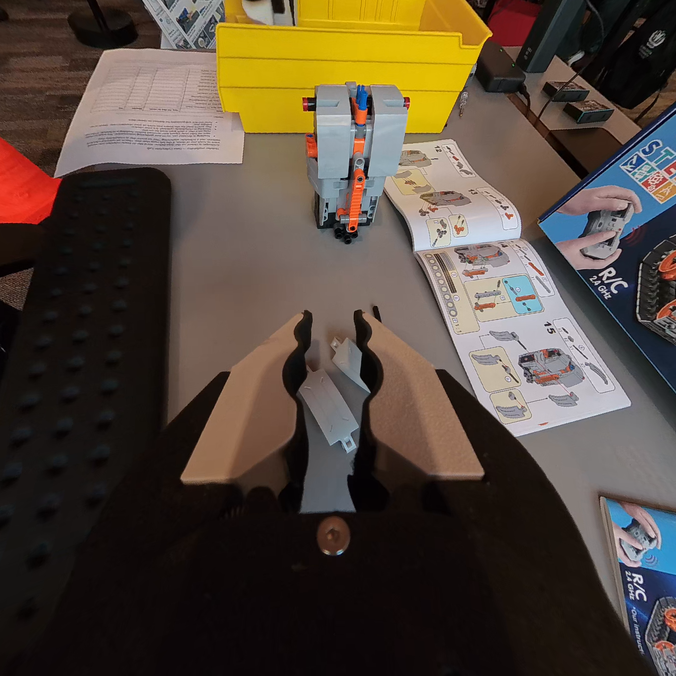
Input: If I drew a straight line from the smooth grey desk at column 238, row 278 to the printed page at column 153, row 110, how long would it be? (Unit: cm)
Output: 30.2 cm
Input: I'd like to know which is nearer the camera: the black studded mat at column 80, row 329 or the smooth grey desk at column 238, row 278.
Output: the black studded mat
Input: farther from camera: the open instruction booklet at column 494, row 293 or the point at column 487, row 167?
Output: the point at column 487, row 167
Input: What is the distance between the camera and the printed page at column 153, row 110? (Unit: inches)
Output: 14.5 in
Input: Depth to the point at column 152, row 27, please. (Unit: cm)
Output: 196.2 cm
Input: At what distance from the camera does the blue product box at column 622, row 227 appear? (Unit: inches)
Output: 9.3 in
